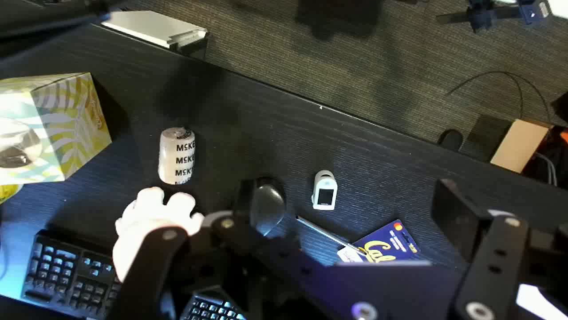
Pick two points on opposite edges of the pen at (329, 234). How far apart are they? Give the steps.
Actual span ≈ 15.7 cm
Edges: (295, 217), (366, 254)
Apparent span = √((366 − 295)² + (254 − 217)²) = 80 px
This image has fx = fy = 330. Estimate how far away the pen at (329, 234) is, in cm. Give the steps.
Depth = focal length × actual span ÷ apparent span = 330 × 15.7 ÷ 80 = 64.8 cm
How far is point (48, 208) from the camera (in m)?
0.582
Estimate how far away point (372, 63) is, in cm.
140.4
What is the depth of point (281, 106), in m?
0.512
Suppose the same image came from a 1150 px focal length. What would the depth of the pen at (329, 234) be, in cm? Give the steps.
Depth = focal length × actual span ÷ apparent span = 1150 × 15.7 ÷ 80 = 225.7 cm
